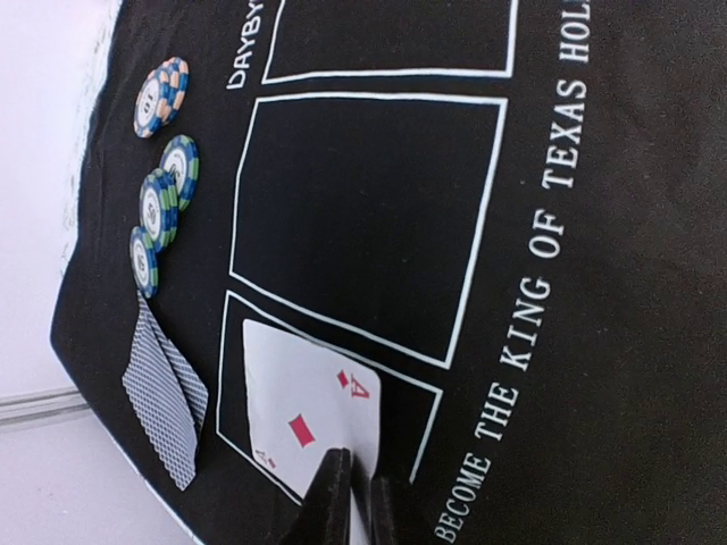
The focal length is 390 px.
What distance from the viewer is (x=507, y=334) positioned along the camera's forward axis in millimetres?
87

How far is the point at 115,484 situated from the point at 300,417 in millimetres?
319

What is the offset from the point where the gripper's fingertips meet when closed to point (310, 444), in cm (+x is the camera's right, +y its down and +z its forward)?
(-1.7, 0.8, 2.8)

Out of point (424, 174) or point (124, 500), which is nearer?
point (424, 174)

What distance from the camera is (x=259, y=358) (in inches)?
5.39

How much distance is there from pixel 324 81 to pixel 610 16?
0.09m

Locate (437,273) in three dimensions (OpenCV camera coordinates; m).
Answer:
(0.020, 0.001, 0.097)

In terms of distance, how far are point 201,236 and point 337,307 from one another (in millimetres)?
80

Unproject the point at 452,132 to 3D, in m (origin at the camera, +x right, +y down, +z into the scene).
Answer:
(0.024, -0.035, 0.093)

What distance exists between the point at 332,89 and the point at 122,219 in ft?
0.60

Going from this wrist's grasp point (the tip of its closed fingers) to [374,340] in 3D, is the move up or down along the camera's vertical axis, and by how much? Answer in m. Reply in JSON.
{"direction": "up", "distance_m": 0.031}

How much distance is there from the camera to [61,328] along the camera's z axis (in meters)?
0.27

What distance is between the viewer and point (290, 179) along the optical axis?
126 mm

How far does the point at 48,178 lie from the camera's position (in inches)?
12.71

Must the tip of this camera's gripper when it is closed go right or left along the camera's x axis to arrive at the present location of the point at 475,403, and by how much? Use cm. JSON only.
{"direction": "right", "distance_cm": 2.9}

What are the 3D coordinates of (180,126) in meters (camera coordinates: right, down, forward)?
(-0.091, -0.071, 0.173)

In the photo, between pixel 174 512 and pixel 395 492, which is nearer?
pixel 395 492

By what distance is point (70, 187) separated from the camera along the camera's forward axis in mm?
323

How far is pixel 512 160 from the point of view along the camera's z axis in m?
0.08

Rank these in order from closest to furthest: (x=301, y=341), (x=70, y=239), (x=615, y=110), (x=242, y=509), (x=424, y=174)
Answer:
(x=615, y=110) → (x=424, y=174) → (x=301, y=341) → (x=242, y=509) → (x=70, y=239)

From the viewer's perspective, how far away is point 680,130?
6.0cm

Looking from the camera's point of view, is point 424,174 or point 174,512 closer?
point 424,174

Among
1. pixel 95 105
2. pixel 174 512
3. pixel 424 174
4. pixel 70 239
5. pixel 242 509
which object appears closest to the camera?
pixel 424 174

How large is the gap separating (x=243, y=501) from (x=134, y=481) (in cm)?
25.1

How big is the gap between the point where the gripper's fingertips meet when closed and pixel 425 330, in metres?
0.04

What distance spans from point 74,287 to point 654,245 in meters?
0.37

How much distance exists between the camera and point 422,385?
100mm
